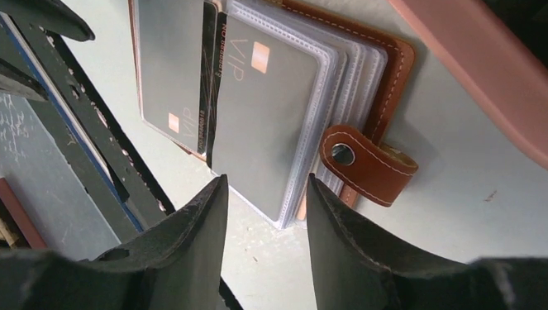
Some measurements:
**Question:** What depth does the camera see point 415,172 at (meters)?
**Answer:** Maybe 0.135 meters.

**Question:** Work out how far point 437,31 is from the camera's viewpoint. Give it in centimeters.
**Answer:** Close to 7.9 centimeters.

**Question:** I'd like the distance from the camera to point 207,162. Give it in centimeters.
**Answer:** It's about 19.3 centimeters away.

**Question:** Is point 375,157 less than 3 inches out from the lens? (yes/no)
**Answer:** no

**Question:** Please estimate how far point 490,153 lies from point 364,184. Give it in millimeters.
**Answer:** About 44 millimeters, straight-line.

